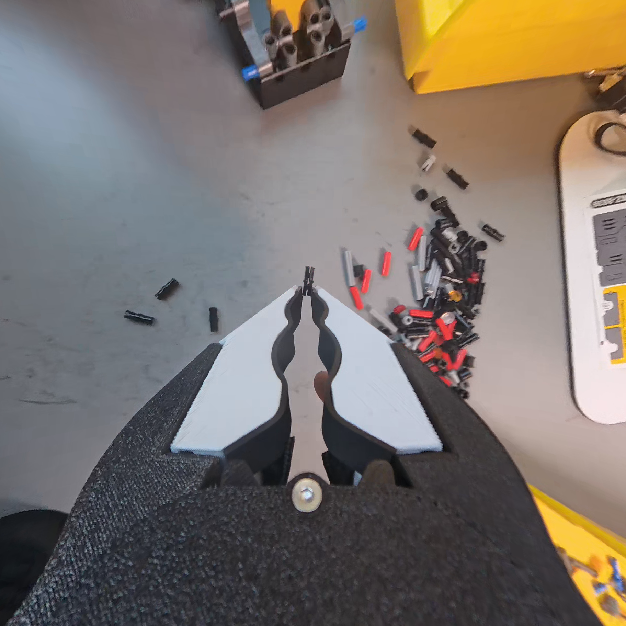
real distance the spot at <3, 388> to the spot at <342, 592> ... 23.9 cm
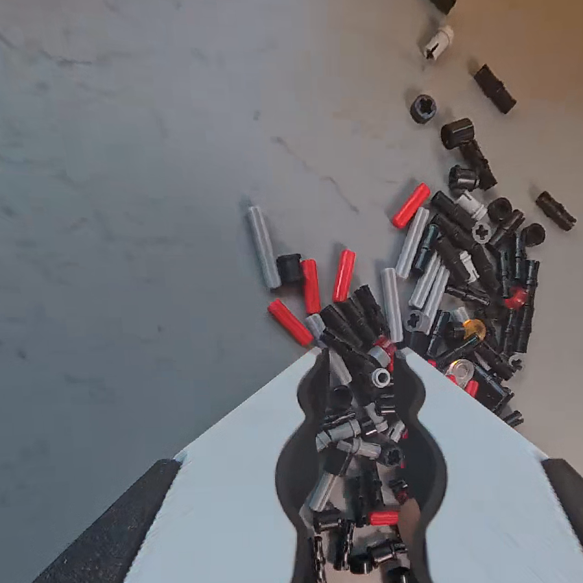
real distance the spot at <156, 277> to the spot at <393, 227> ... 7.4 cm
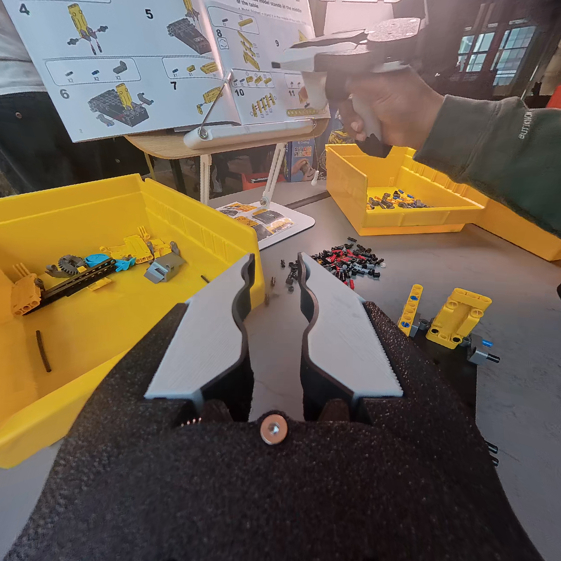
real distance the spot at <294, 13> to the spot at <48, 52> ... 32.7 cm
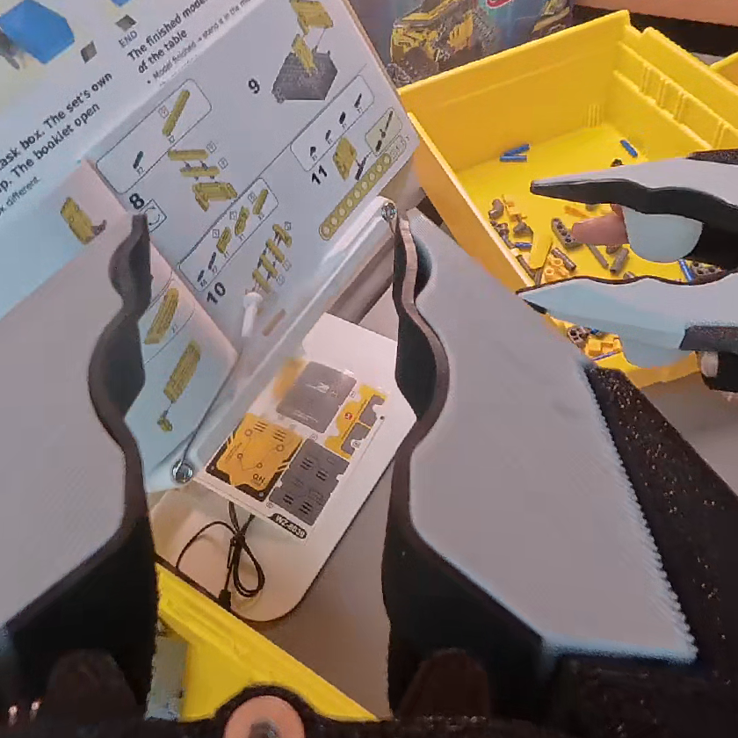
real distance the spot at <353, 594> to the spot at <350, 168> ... 26.1 cm
